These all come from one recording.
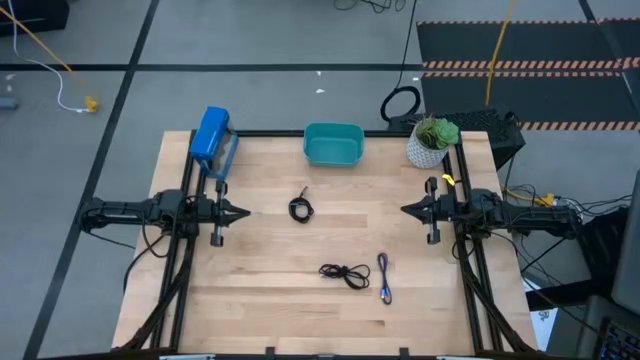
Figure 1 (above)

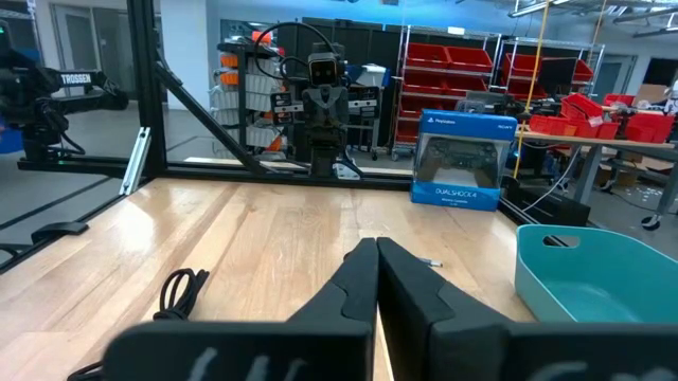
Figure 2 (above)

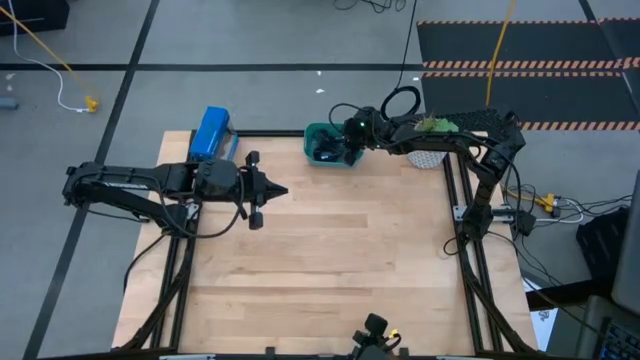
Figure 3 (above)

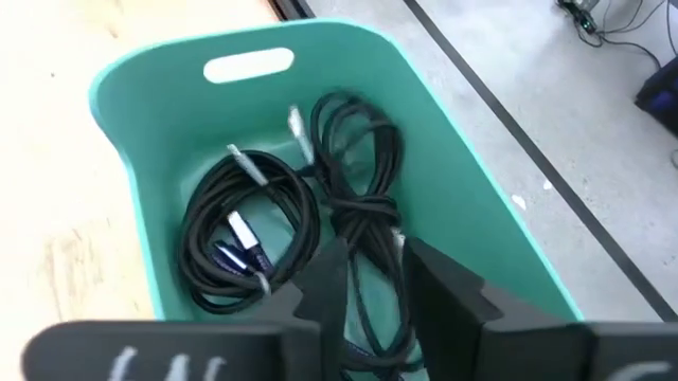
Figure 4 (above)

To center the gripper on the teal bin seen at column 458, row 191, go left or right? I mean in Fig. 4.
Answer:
Right
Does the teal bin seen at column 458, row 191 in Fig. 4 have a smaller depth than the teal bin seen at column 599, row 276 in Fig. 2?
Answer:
Yes
